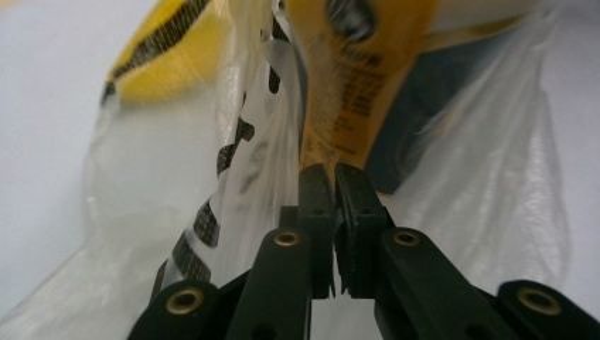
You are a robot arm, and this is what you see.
Point 68,106 is further than point 316,145 by how much?
Answer: 7.5 centimeters
Point 36,99 is further than point 23,176 by how much?
Answer: 2.8 centimeters
How far from the camera would you say point 170,156 is?
Answer: 18.0 centimeters
Point 57,174 is how far from the camera?
Answer: 17.1 centimeters
Give the depth of point 184,169 relative to the camera.
Answer: 17.5 centimeters
How far would I have to move to get from point 68,106 to point 184,169 in a straight line?
Answer: 9.5 centimeters
